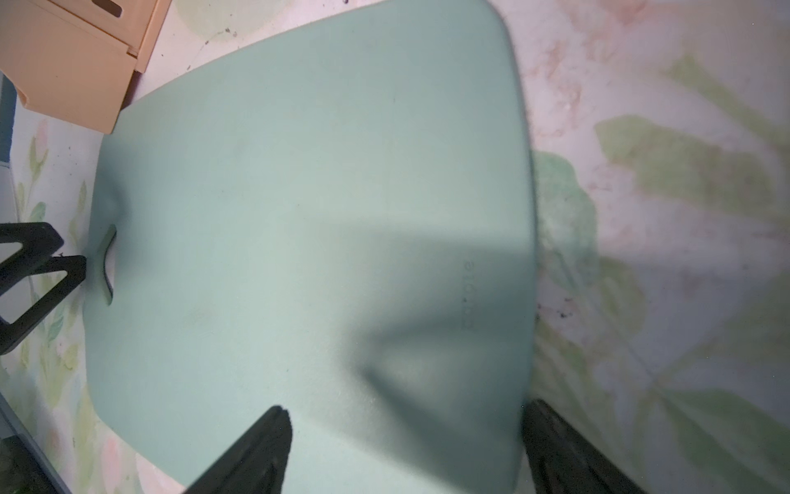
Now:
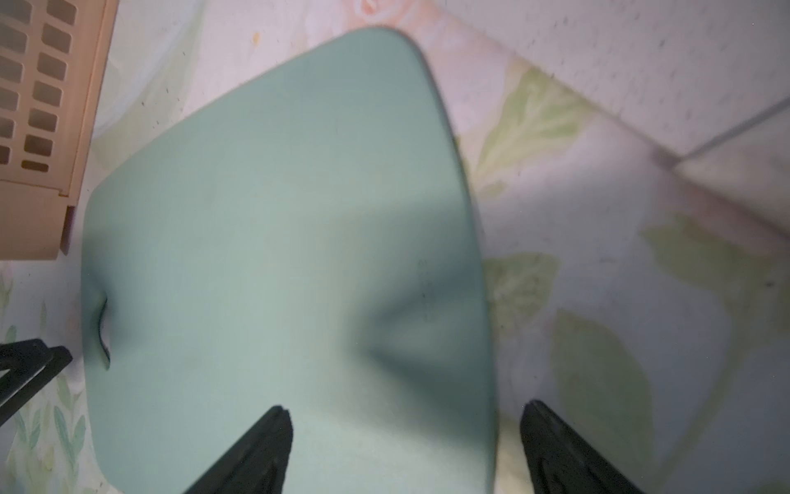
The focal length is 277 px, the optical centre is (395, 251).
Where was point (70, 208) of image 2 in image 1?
[137, 74]
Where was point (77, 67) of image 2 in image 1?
out of view
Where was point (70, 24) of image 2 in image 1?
out of view
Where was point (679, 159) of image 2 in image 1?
out of view
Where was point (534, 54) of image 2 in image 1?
out of view
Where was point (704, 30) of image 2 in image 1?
out of view
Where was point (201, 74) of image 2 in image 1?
out of view
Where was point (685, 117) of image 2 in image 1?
out of view
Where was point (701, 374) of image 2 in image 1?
out of view
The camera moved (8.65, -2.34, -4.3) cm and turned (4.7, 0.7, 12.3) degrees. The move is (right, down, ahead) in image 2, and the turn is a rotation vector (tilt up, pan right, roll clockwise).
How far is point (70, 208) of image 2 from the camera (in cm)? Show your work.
Match in image 1: (137, 74)
Lens distortion: small, but non-square pixels can throw off triangulation
Depth ~ 26.1 cm
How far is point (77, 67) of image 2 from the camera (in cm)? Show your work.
Match in image 1: out of view, so can't triangulate
Depth ~ 22.6 cm
